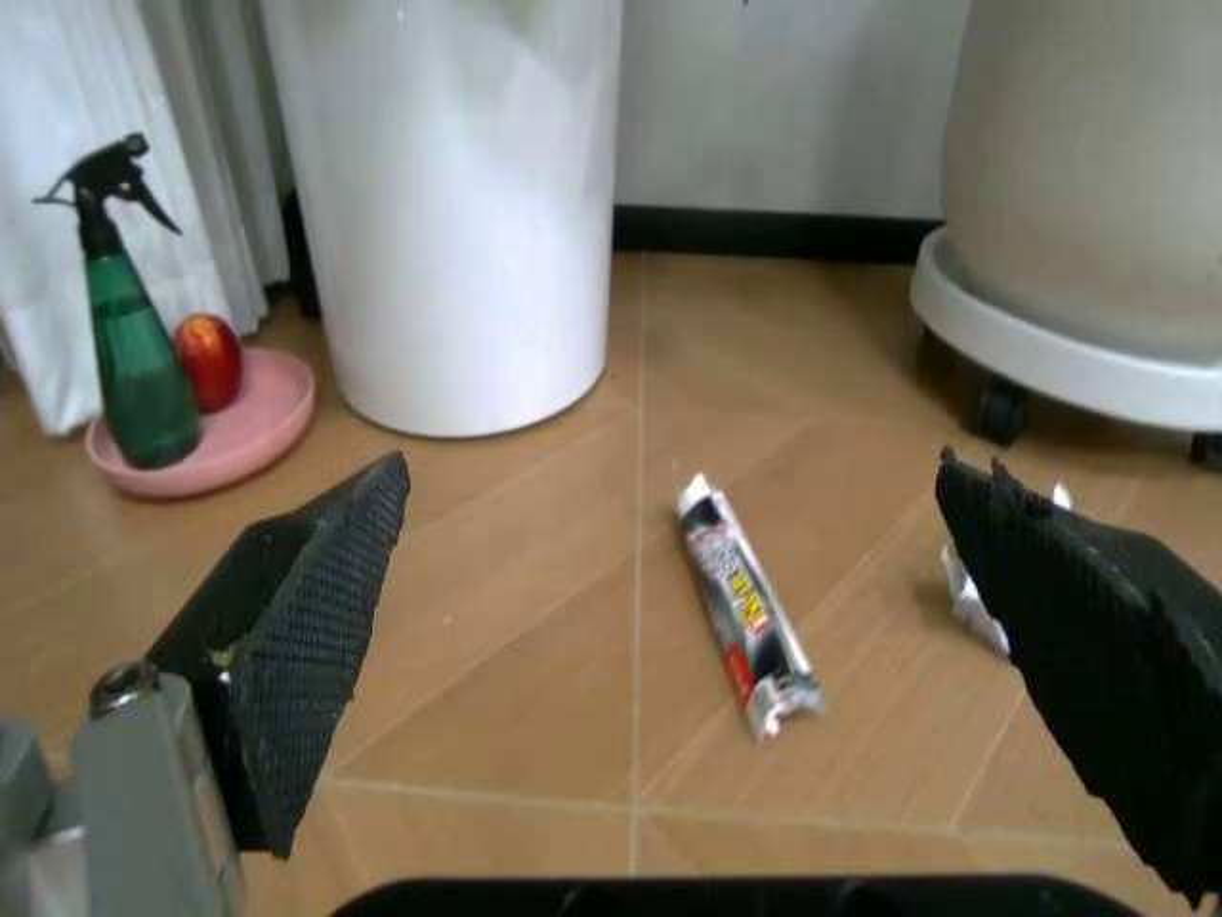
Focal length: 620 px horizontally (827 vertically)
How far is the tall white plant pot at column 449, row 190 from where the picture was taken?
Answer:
About 0.56 metres.
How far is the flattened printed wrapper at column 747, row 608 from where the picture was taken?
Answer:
About 0.47 metres.
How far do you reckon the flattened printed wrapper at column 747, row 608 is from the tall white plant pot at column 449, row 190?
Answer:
About 0.38 metres.
